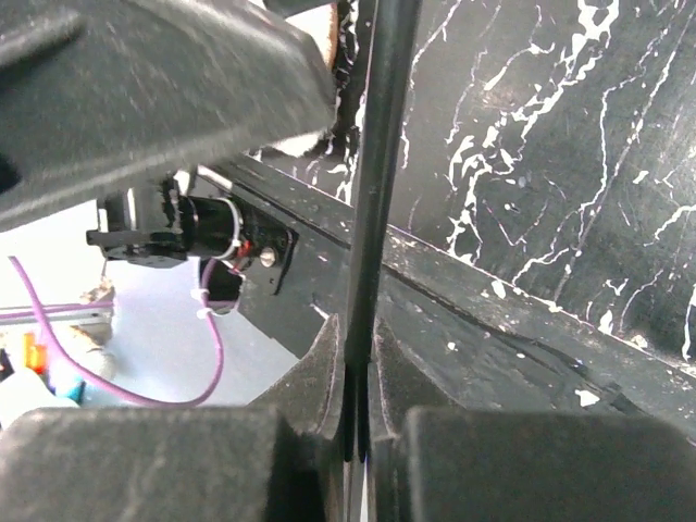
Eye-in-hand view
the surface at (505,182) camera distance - 32 centimetres.
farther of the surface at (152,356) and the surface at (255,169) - The surface at (152,356).
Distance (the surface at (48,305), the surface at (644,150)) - 77 centimetres.
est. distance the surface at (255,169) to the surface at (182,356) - 26 centimetres.
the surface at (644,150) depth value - 26 centimetres.
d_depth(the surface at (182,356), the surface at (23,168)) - 51 centimetres.
